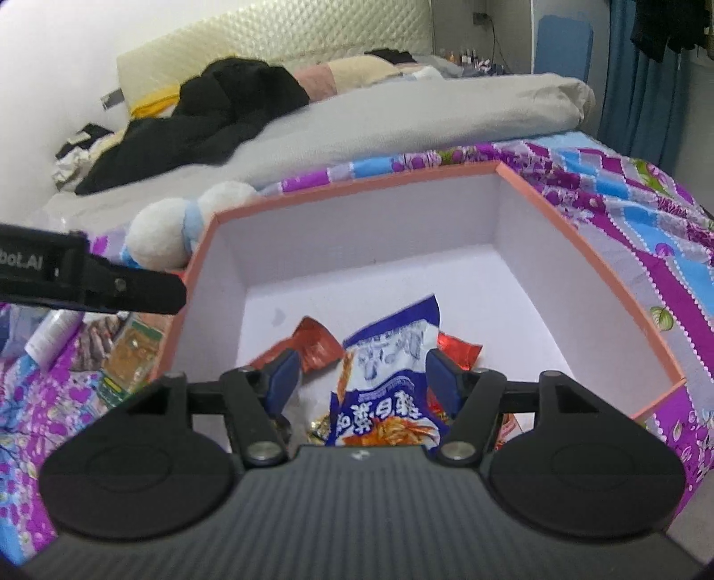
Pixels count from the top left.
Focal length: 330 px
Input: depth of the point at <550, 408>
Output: Approximately 0.065 m.
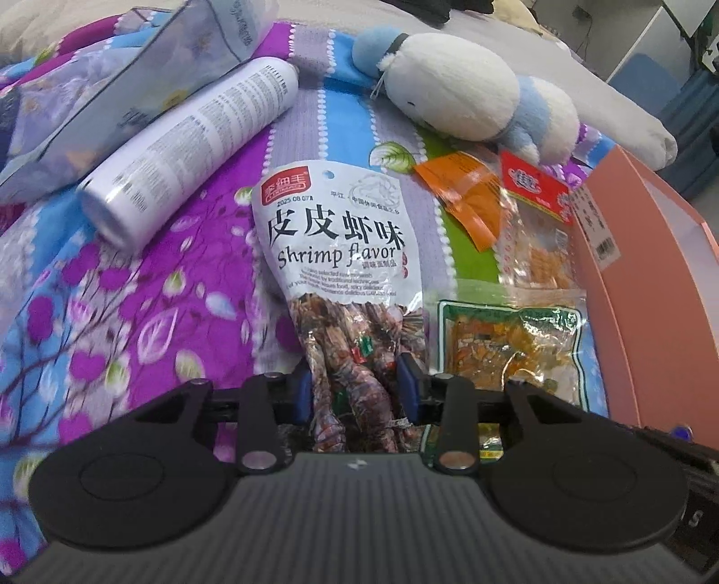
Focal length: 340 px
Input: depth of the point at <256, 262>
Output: Approximately 0.197 m.
